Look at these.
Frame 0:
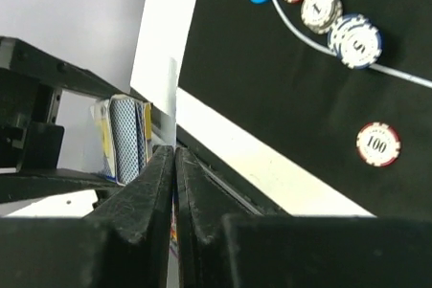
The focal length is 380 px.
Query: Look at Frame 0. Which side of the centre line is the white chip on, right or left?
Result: right
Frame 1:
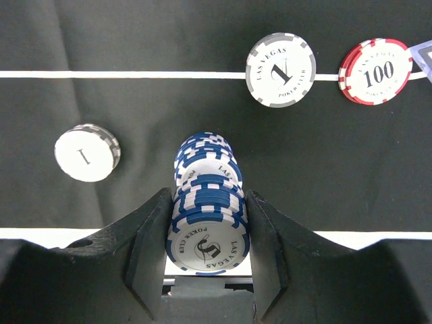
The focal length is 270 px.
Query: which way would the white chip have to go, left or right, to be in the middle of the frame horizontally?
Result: right
